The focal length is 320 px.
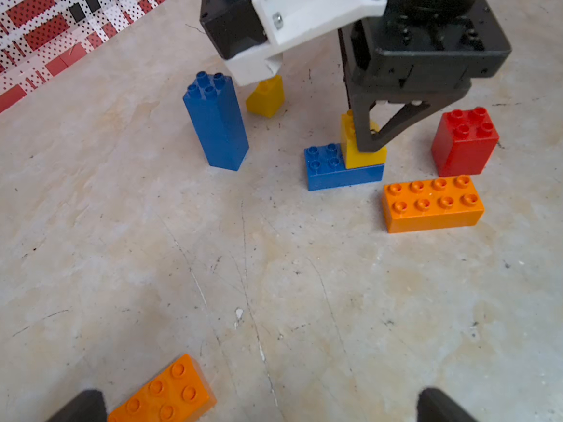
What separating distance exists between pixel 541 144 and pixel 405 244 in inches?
5.92

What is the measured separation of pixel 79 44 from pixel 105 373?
51.4 centimetres

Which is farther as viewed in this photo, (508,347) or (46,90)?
(46,90)

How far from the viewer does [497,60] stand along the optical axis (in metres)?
0.165

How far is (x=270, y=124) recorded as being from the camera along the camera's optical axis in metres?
0.346

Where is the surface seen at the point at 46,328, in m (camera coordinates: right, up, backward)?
(-0.190, -0.089, -0.245)

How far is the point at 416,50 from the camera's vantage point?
161 mm

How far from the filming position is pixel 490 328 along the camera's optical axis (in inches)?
8.45

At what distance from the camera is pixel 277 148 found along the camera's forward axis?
325 millimetres

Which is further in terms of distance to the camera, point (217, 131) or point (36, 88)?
point (36, 88)

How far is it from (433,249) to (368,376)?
0.329 ft

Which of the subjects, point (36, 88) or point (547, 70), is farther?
point (36, 88)

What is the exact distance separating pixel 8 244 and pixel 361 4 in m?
0.356

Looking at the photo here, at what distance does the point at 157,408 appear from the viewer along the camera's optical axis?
18.9cm

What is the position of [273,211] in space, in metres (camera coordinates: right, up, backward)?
(-0.008, -0.001, -0.283)

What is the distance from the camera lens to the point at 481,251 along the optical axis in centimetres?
24.4

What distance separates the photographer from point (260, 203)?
290 mm
